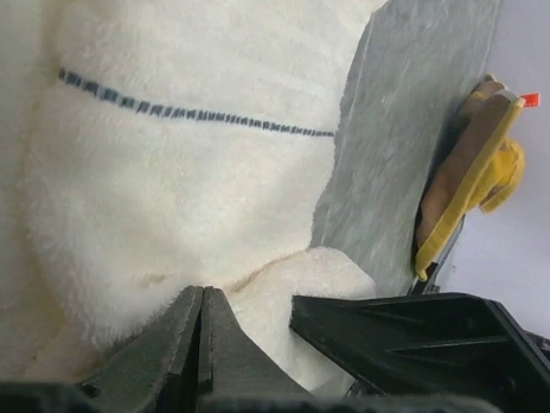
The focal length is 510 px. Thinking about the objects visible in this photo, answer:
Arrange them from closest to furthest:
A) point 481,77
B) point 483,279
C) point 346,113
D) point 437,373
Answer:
point 437,373 → point 346,113 → point 481,77 → point 483,279

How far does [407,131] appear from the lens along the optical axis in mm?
382

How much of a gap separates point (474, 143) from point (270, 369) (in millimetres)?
426

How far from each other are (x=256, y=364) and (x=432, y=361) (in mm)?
115

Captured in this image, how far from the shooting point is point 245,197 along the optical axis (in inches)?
6.23

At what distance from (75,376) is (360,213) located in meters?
0.250

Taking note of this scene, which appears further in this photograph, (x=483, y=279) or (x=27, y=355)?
(x=483, y=279)

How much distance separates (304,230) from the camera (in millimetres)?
204

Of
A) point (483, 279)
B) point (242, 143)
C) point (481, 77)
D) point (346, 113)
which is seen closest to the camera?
point (242, 143)

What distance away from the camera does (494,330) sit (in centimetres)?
19.3

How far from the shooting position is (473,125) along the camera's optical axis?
478 millimetres

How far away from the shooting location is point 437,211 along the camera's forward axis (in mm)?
480

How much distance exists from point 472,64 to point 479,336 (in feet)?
1.341

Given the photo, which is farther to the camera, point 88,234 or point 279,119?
point 279,119

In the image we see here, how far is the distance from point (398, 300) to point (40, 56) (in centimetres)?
15.5

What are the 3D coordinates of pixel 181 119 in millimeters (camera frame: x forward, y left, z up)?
(121, 22, 21)

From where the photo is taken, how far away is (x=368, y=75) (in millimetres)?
280

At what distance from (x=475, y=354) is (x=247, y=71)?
127 mm

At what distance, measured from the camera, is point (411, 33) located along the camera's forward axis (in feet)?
1.091

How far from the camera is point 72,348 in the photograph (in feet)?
0.342

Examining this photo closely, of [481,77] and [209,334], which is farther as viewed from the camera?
[481,77]

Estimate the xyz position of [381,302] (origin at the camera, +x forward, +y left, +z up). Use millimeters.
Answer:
(199, -40, -37)

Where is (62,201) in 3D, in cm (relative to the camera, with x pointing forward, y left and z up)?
(9.9, 4.3, 0.1)
